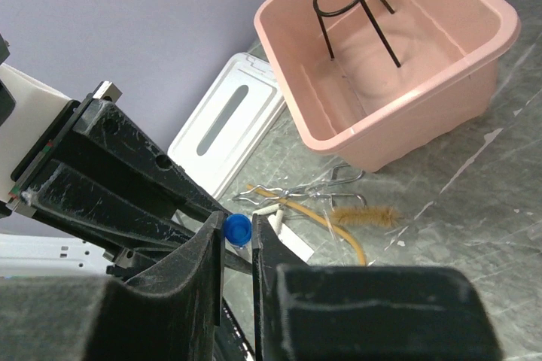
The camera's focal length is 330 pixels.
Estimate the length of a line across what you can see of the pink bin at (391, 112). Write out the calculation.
Physical span ≈ 22.9 cm
Edge pixels: (280, 85), (494, 85)
Span in pixels = 494 - 280 = 214 px
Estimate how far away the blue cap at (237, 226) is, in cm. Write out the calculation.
Physical span ≈ 1.3 cm
Edge pixels: (237, 213), (237, 245)
Span in pixels = 245 - 213 = 32 px
Distance from the camera = focal length * physical span / span in pixels = 330 * 1.3 / 32 = 13.4 cm
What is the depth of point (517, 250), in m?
0.331
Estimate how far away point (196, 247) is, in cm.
10.0
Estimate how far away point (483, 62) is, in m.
0.276
